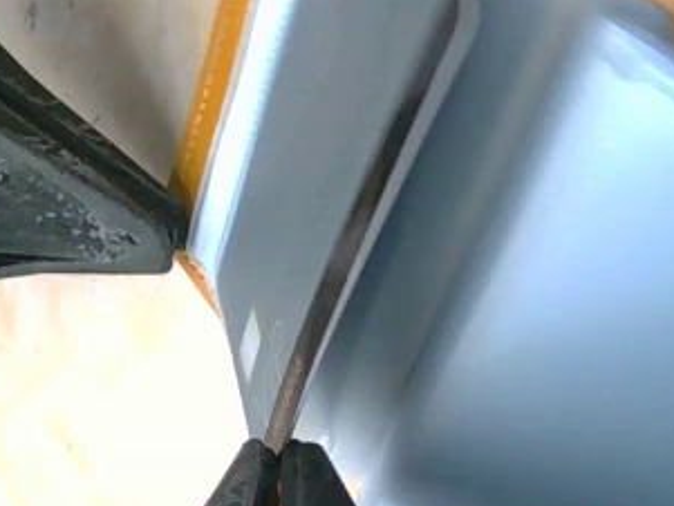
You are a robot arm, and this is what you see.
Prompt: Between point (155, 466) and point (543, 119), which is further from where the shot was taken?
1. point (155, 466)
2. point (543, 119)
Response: 1

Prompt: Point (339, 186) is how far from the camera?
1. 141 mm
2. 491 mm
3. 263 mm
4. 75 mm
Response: 1

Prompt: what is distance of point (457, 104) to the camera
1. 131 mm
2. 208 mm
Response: 1

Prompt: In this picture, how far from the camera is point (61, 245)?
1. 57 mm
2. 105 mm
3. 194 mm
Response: 3

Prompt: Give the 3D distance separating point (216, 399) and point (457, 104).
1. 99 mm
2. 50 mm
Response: 1

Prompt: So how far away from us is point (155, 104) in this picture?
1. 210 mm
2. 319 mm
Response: 1

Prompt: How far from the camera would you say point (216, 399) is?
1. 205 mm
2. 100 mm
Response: 1

